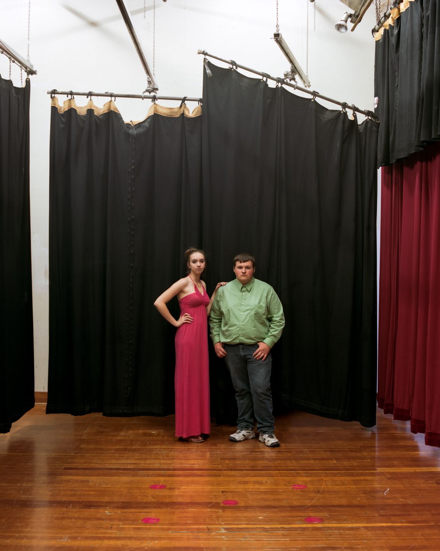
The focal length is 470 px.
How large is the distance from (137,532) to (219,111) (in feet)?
8.58

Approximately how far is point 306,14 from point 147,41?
1412 mm

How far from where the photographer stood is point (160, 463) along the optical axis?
2836mm

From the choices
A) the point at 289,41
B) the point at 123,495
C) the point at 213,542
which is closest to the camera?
the point at 213,542

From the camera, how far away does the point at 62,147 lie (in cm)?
335

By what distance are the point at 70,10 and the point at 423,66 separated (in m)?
2.97

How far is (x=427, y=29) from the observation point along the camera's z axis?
2.88m

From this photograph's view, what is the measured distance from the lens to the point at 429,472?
2750mm

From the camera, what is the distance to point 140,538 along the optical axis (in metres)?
2.08

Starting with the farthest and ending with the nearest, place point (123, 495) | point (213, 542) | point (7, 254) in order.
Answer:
point (7, 254) → point (123, 495) → point (213, 542)

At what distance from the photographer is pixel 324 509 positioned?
7.65ft

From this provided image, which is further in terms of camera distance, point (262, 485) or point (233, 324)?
point (233, 324)

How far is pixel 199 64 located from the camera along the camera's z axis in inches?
161

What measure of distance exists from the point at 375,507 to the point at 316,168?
214 centimetres

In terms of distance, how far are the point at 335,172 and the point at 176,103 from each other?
1.64m

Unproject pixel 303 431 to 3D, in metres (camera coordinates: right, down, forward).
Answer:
(0.61, 1.13, 3.41)

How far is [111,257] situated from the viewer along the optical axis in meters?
3.34

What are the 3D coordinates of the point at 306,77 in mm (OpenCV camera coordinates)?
(657, -1506, 3580)

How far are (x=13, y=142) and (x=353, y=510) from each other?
296cm

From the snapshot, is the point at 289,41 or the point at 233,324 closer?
the point at 233,324

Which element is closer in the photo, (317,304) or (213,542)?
(213,542)

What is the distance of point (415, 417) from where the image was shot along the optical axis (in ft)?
10.3

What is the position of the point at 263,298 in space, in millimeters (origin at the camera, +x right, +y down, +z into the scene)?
(300, 158, 3246)
